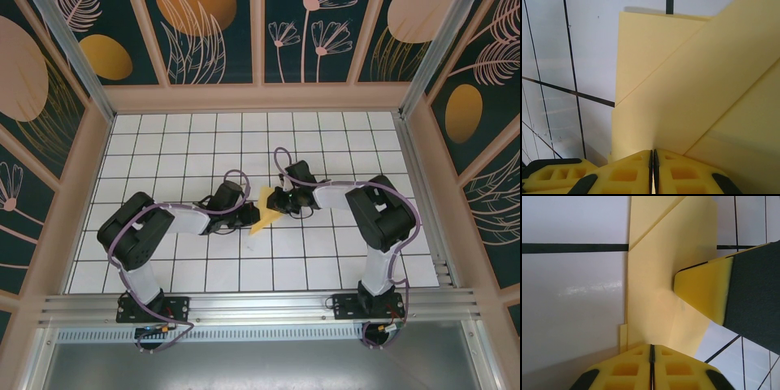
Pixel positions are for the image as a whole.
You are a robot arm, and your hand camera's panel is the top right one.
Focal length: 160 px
Which is farther out, the paper at pixel (683, 81) or the spot at (578, 121)?
[a] the spot at (578, 121) [b] the paper at pixel (683, 81)
Answer:
[a] the spot at (578, 121)
What's the distance to the spot at (569, 96) from the camera position?
[a] 273 millimetres [b] 157 millimetres [c] 90 millimetres
Answer:
[b] 157 millimetres
Has the spot at (735, 70) got more than 100 millimetres of space between it and the camera?
[a] No [b] Yes
Answer:
[a] No
What's the distance to the spot at (626, 36) from the camera position?
[a] 90 millimetres [b] 187 millimetres
Answer:
[a] 90 millimetres
Less than 200 millimetres from the camera: is that where the spot at (684, 151) is?
[a] Yes [b] No
Answer:
[a] Yes
Range to the spot at (638, 164)?
[a] 71 millimetres [b] 34 millimetres
Answer:
[a] 71 millimetres
distance from camera to the spot at (685, 83)?
[a] 158 millimetres [b] 345 millimetres [c] 72 millimetres
Answer:
[c] 72 millimetres
